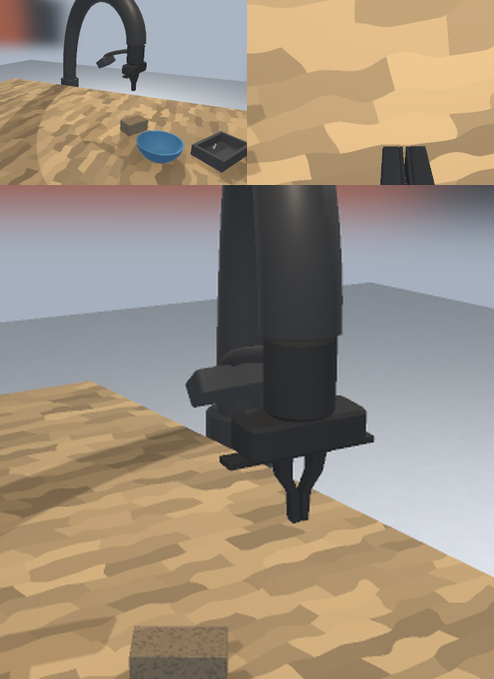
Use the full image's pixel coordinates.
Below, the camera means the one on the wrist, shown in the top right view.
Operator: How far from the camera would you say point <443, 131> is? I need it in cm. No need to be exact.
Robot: approximately 22 cm
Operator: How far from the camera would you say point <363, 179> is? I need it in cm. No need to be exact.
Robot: approximately 25 cm
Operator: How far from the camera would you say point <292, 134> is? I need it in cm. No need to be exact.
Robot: approximately 22 cm
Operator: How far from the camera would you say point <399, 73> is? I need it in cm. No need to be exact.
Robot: approximately 19 cm
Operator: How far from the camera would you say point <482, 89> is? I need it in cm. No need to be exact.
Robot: approximately 20 cm
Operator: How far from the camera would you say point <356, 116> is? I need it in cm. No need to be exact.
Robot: approximately 21 cm
